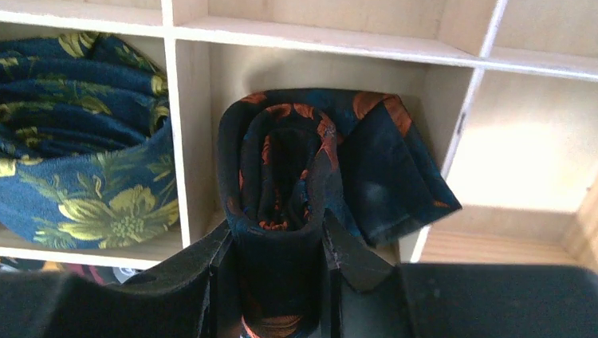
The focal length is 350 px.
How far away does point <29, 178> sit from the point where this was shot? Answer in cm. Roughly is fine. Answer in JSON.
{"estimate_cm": 12}

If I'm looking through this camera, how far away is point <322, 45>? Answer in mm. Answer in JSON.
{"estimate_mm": 118}

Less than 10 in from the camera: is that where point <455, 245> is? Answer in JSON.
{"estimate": true}

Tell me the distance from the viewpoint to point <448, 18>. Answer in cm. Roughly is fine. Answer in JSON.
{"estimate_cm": 15}

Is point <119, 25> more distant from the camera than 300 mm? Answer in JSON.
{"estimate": false}

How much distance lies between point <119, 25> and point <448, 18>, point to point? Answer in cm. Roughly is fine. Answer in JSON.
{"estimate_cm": 13}

